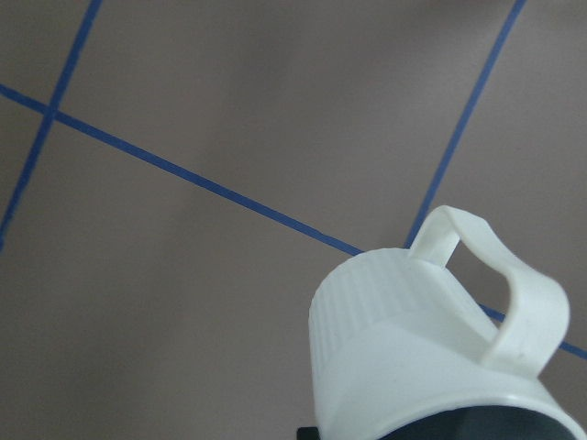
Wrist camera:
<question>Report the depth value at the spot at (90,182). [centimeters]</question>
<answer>The camera is 44.0 cm from the spot at (90,182).</answer>
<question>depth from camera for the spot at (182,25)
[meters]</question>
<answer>I'd estimate 0.433 m.</answer>
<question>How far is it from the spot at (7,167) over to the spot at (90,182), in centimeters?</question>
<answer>Best guess: 8.1 cm.</answer>
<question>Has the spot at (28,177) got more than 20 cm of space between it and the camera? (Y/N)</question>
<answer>Y</answer>
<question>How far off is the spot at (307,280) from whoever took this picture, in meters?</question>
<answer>The camera is 0.478 m from the spot at (307,280).</answer>
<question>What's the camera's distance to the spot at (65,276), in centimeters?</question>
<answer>It's roughly 44.7 cm from the lens.</answer>
